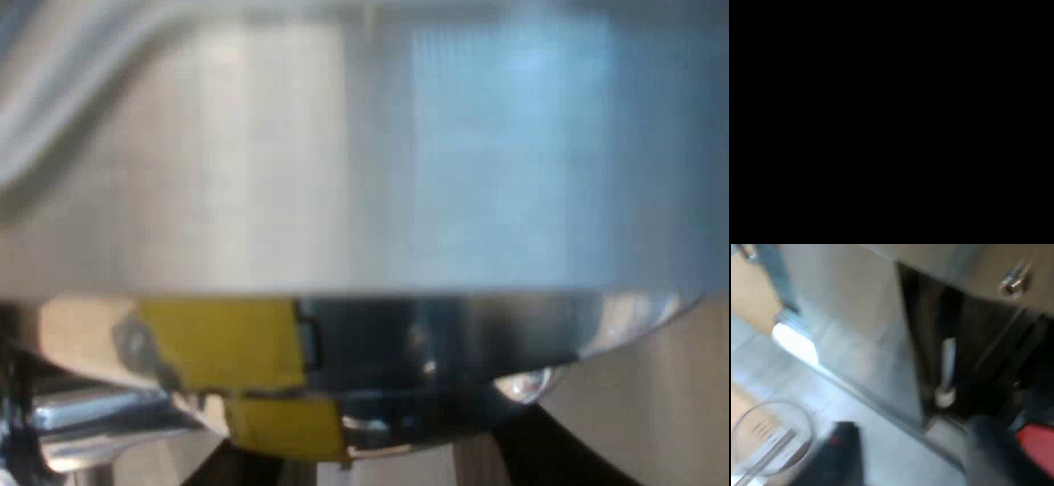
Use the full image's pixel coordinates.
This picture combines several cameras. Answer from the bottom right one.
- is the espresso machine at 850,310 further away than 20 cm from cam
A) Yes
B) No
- A) Yes
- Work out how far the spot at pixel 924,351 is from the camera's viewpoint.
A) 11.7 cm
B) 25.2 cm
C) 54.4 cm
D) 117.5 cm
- B) 25.2 cm
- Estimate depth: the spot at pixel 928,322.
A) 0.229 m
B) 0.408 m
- A) 0.229 m
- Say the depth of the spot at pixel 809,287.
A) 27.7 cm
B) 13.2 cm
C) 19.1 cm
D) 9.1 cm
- A) 27.7 cm
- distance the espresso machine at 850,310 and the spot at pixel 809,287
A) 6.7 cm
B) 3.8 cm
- B) 3.8 cm
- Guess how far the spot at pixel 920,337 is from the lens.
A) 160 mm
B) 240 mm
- B) 240 mm
